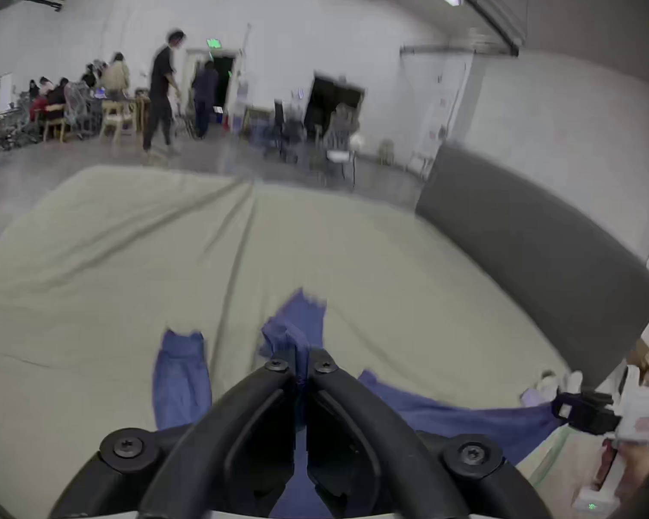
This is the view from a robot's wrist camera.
The picture puts the spot at [345, 36] at a depth of 4.83 m.
The estimated depth of the spot at [302, 32] from the camera is 4.50 m.
Of the spot at [170, 161] and the spot at [333, 92], the more remote from the camera is the spot at [333, 92].
Depth comparison of the spot at [183, 200] and the spot at [441, 150]: the farther is the spot at [441, 150].
The picture puts the spot at [348, 117] at a depth of 3.44 m.
